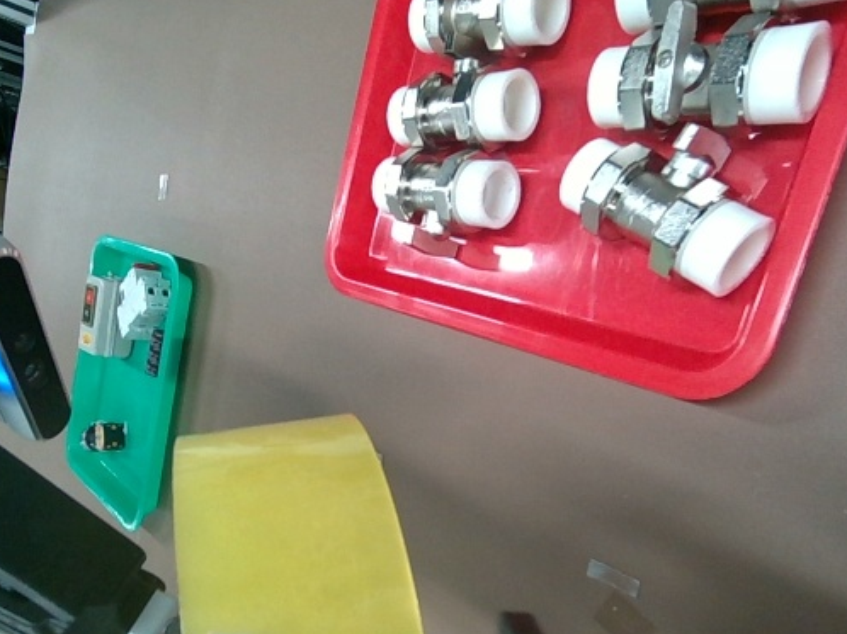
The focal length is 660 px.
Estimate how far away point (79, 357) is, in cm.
92.9
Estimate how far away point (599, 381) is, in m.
0.384
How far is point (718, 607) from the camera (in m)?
0.334
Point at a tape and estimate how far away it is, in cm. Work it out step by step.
Position in the image: (296, 609)
Edges: (182, 630), (418, 600)
Size in pixels = √((418 - 182)² + (630 - 600)²) = 238 px
True size ≈ 6.2 cm
Depth = focal length · true size / size in pixels = 660 · 6.2 / 238 = 17.2 cm
